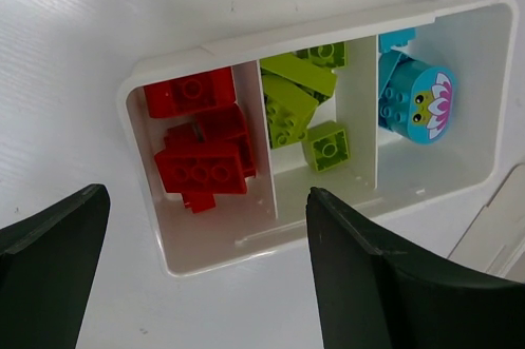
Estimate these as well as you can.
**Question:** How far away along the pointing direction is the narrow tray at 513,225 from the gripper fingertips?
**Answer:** 5 inches

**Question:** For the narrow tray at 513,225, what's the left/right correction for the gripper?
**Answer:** 12 inches right

